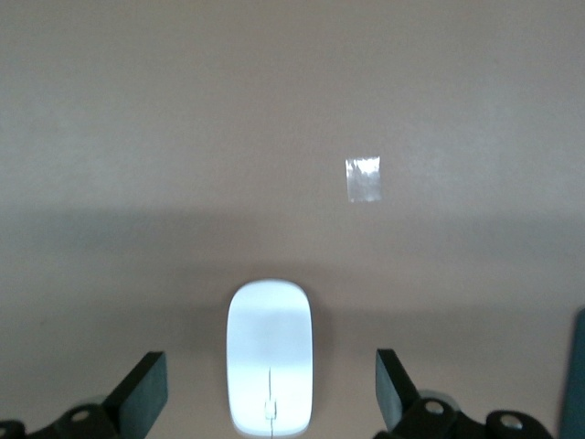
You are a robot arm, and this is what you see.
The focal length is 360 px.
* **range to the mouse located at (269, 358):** 242 mm.
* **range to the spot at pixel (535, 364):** 260 mm.
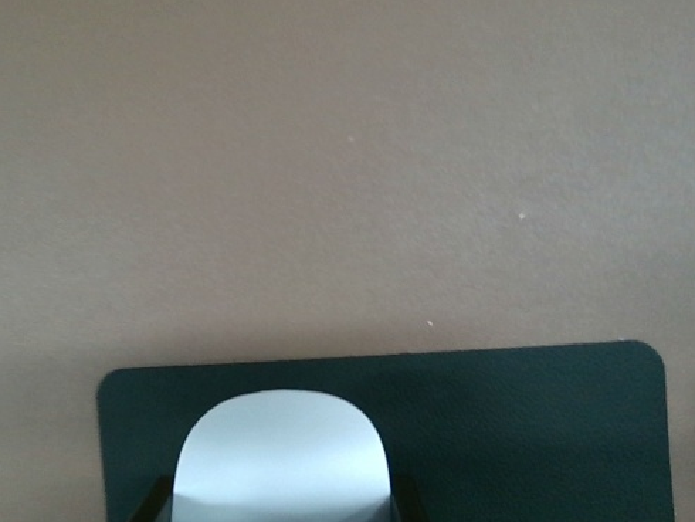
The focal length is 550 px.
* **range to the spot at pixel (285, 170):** 204 mm.
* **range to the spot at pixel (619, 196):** 197 mm.
